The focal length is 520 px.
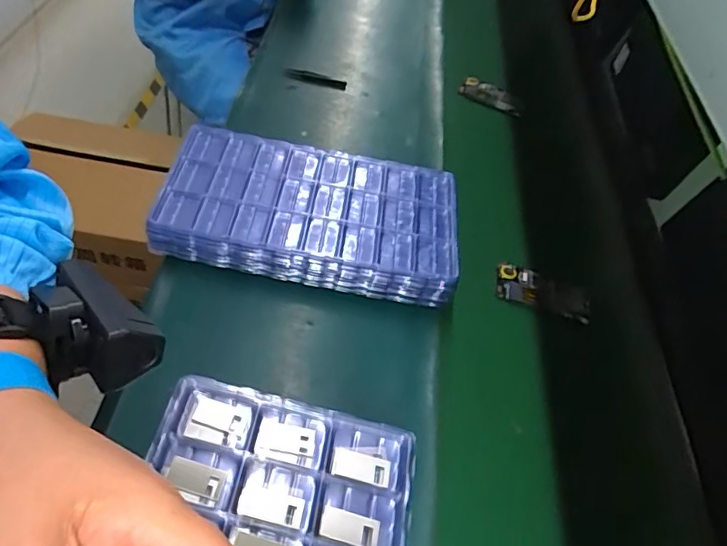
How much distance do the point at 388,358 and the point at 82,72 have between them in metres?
1.317

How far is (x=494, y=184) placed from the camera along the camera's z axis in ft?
3.493

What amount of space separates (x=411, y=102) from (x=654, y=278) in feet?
1.618

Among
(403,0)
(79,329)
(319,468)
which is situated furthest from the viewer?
(403,0)

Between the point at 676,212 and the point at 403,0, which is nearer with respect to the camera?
the point at 676,212

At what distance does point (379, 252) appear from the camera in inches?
26.81

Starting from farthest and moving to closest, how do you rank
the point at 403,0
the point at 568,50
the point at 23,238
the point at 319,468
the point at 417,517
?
the point at 403,0, the point at 568,50, the point at 417,517, the point at 319,468, the point at 23,238

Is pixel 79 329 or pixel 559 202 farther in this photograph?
pixel 559 202

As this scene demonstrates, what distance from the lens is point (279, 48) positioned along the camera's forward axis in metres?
0.989

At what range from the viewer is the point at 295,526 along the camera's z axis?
1.290ft

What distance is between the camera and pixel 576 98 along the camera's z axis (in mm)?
946

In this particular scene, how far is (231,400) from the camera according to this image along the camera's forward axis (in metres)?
0.441

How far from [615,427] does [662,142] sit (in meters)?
0.447

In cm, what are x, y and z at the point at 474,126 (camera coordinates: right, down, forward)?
(21.0, -28.6, 105.9)

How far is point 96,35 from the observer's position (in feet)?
4.208

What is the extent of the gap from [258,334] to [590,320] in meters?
0.443

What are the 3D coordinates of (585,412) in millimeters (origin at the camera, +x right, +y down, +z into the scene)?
(254, 163, 653)

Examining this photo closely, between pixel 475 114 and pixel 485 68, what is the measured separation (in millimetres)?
330

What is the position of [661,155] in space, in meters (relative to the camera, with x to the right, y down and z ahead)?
(0.443, -0.178, 0.854)

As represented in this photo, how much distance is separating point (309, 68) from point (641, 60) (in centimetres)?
68.1

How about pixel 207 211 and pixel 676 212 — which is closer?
pixel 207 211

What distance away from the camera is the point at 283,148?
2.505 ft

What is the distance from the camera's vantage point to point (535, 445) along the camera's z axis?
63.4 centimetres
